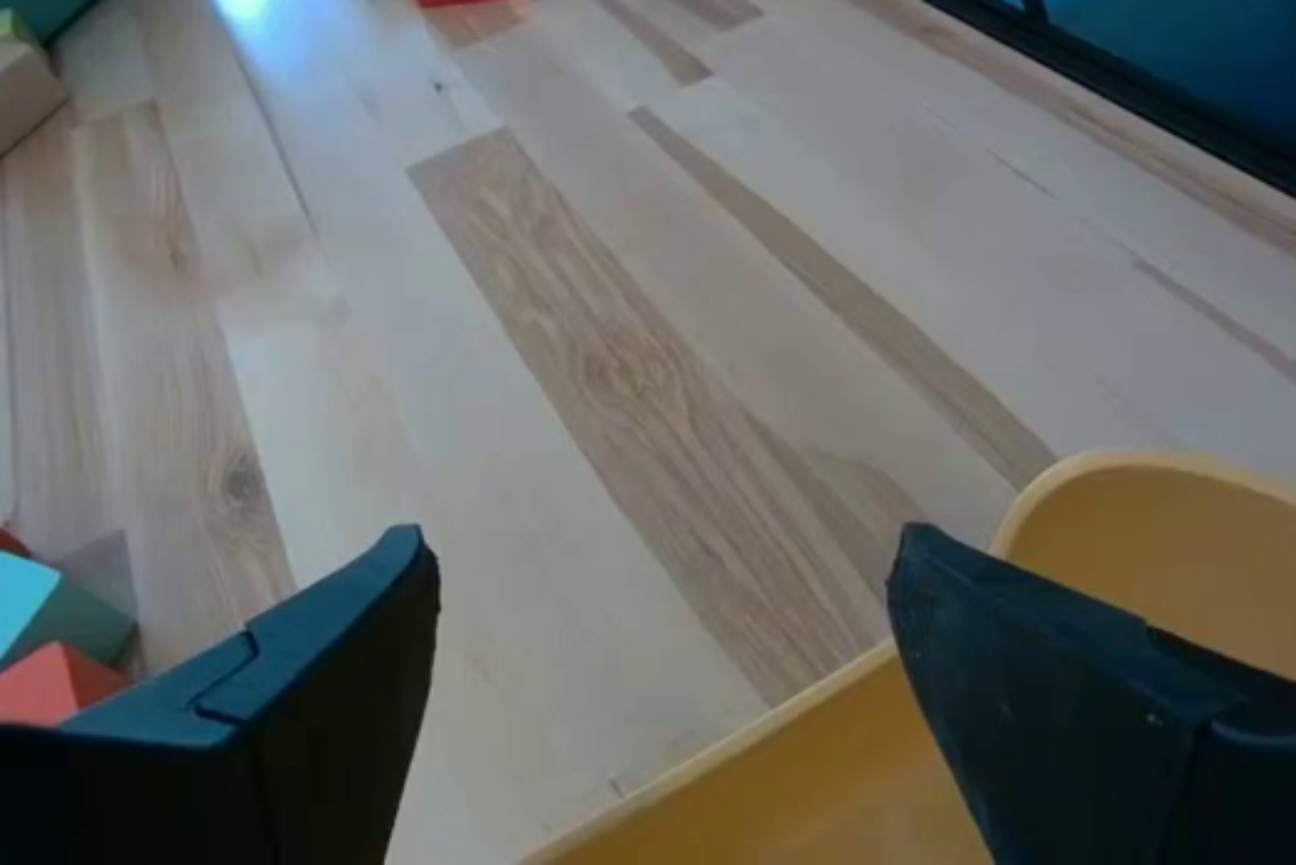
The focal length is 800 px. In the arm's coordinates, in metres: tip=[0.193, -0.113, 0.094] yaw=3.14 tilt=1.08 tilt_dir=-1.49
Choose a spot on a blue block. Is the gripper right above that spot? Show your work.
Blue block: pixel (16, 607)
Going straight down, the gripper lands at: (696, 781)
Gap right in the image ~ -0.160 m
Gap up in the image ~ 0.037 m
Image right, in the arm's axes = (cos(yaw), sin(yaw)) = (cos(3.14), sin(3.14)) = (-1.000, 0.002)
Image up, in the arm's axes = (-sin(yaw), cos(yaw)) = (-0.002, -1.000)
Move = gap right * image right + gap up * image up = -0.160 * (-1.000, 0.002) + 0.037 * (-0.002, -1.000) = (0.160, -0.037) m
New position = tip + move = (0.193, -0.113) + (0.160, -0.037) = (0.353, -0.150) m
Distance to move = sqrt(0.160**2 + (-0.037)**2) = 0.164 m
Lined up (within 0.02 m)? 0.164 >= 0.02, so no
